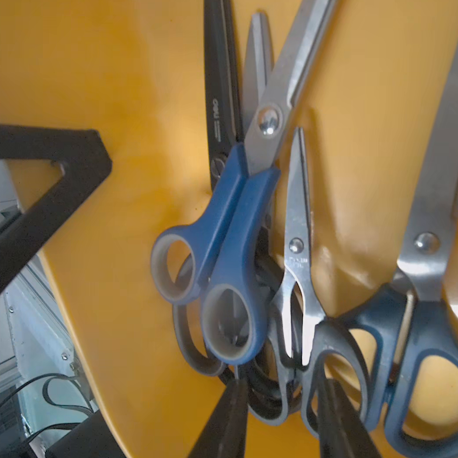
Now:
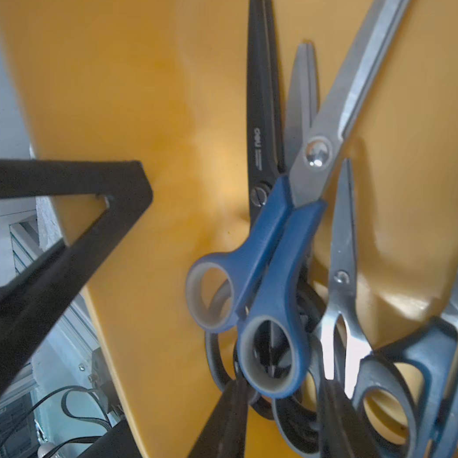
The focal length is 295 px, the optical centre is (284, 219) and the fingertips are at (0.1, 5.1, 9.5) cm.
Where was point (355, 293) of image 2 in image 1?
[310, 260]
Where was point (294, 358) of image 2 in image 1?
[251, 324]
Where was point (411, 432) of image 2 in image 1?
[363, 394]
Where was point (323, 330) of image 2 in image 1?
[281, 299]
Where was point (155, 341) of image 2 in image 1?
[126, 314]
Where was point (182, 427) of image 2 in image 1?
[153, 398]
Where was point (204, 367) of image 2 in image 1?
[172, 341]
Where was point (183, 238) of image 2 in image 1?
[147, 212]
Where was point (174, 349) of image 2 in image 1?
[140, 322]
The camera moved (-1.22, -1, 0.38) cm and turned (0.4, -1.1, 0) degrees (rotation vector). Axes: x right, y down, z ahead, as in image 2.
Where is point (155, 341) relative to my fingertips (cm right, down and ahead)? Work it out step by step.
In image 1: (126, 314)
Lens distortion: small
With the camera's turn undone = (126, 314) rotated by (-0.4, 1.1, 0) degrees = (133, 315)
Parallax in y = 315 - 341 = -26 px
Pixels from centre = 315 - 219 = 96 px
Depth = (focal length × move down - pixels from centre × move ahead) / parallax = (295 × (-1) - 96 × 0.38) / (-26) = (-295 - 36.48) / (-26) = -331.48 / (-26) = 12.7 cm
Right of the camera ≈ -5.6 cm
Down from the camera ≈ 5.0 cm
Offset = (right, down, depth) - fingertips = (-5.6, 5.0, 12.7) - (0.1, 5.1, 9.5) = (-5.7, -0.1, 3.2) cm
If I closed now, would that point be between the fingertips? no
